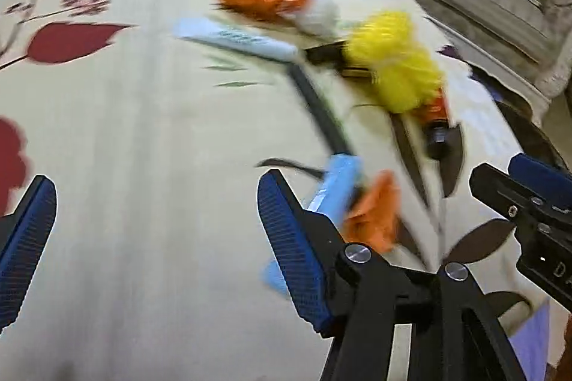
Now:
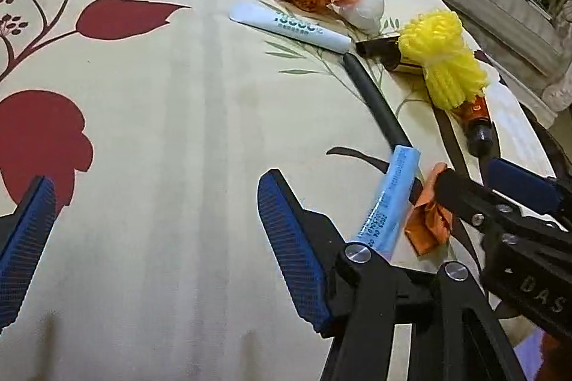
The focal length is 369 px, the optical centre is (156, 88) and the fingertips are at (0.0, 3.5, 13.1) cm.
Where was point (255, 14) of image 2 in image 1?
[199, 28]
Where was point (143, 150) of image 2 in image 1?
[78, 169]
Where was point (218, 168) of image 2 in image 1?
[150, 185]
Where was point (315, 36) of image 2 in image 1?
[258, 46]
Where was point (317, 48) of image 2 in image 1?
[261, 59]
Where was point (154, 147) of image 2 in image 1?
[88, 166]
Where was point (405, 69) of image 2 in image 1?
[356, 74]
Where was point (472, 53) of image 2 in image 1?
[430, 52]
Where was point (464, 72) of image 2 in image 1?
[416, 73]
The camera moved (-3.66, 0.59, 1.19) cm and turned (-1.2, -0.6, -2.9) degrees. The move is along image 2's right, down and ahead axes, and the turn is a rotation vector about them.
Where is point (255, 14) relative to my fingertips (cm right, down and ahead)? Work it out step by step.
Same point in image 1: (199, 28)
Lens distortion: too large to triangulate
Depth: about 27.0 cm
Right of the camera: about 7.6 cm
Down from the camera: about -5.6 cm
From the fingertips = (right, down, depth) - fingertips = (7.6, -5.6, 27.0) - (0.0, 3.5, 13.1) = (7.6, -9.1, 13.9) cm
Between the fingers? no
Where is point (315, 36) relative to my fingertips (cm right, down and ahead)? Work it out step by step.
Same point in image 1: (258, 46)
Lens distortion: too large to triangulate
Depth: about 25.3 cm
Right of the camera: about 11.8 cm
Down from the camera: about -3.9 cm
From the fingertips = (right, down, depth) - fingertips = (11.8, -3.9, 25.3) - (0.0, 3.5, 13.1) = (11.8, -7.4, 12.2) cm
Between the fingers? no
